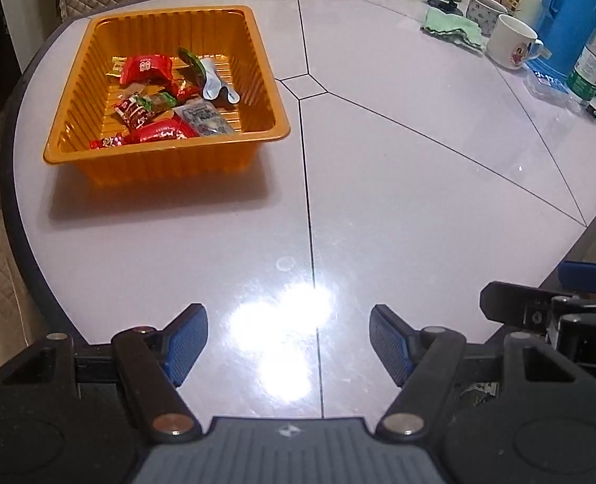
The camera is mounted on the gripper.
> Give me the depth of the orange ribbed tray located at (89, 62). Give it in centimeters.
36.6 cm
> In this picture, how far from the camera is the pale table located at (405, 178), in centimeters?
41.4 cm
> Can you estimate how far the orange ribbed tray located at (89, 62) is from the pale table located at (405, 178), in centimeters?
38.2 cm
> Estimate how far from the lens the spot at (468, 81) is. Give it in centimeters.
56.1 cm
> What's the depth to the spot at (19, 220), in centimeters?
31.3 cm
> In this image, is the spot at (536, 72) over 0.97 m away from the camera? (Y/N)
N
